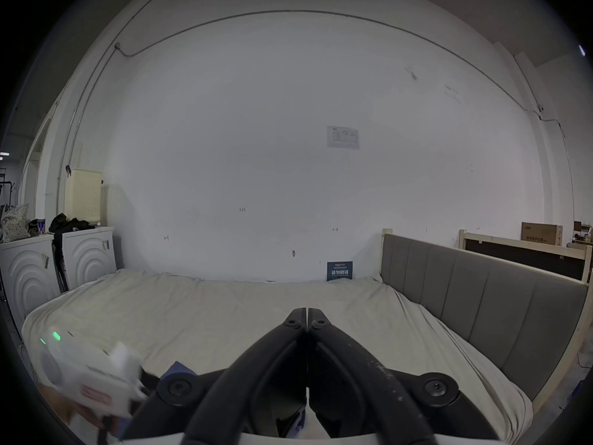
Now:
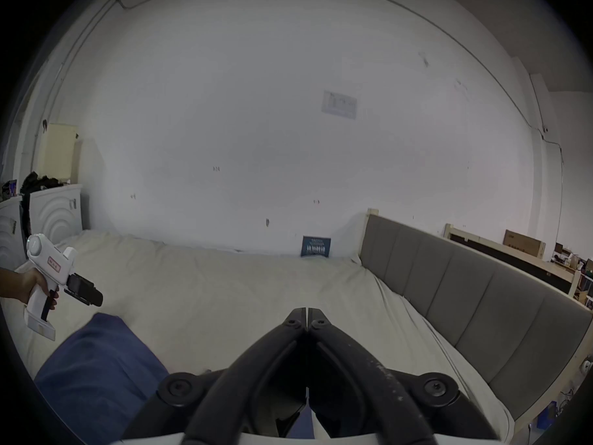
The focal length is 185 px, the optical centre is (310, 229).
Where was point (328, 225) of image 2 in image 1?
[348, 250]
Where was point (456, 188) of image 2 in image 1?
[464, 194]
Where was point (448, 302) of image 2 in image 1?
[457, 302]
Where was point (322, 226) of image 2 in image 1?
[342, 251]
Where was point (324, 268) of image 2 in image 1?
[348, 289]
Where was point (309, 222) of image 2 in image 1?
[330, 249]
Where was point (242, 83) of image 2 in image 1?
[253, 130]
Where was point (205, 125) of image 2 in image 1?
[227, 171]
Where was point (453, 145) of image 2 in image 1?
[454, 153]
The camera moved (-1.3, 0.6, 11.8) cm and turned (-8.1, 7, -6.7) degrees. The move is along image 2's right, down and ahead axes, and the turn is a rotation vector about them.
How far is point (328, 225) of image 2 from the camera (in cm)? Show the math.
Match in image 1: (348, 250)
Lens distortion: small
Without the rotation = (348, 250) rotated by (8.1, -7, 6.7) degrees = (324, 227)
Parallax in x = 324 - 328 = -4 px, too small to triangulate
Depth ≈ 113.9 cm
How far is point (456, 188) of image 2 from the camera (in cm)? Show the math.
Match in image 1: (464, 194)
Lens distortion: too large to triangulate
Depth ≈ 126.8 cm
